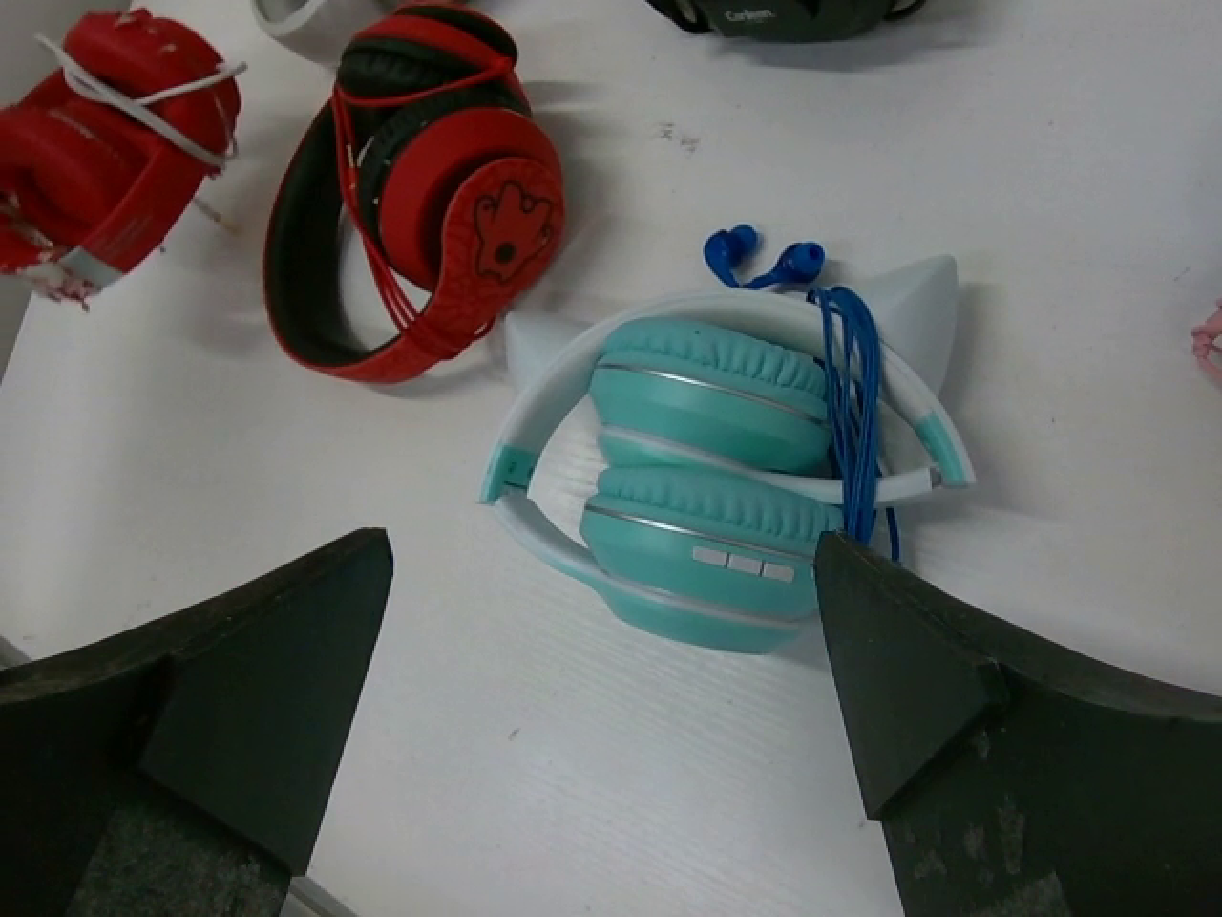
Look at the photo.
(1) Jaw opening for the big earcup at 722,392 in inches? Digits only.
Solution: 1.5
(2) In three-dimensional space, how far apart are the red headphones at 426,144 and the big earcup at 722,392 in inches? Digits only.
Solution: 6.4
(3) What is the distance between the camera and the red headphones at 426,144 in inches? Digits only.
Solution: 11.5
